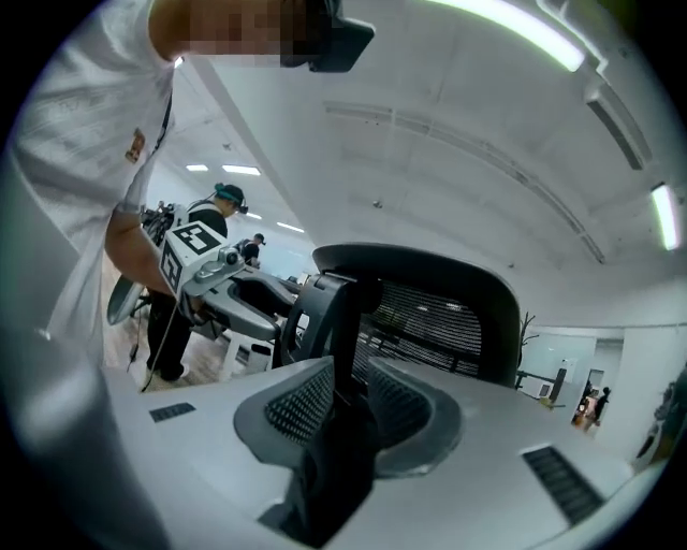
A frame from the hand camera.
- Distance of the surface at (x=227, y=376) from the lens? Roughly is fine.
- I'd say 51 inches.
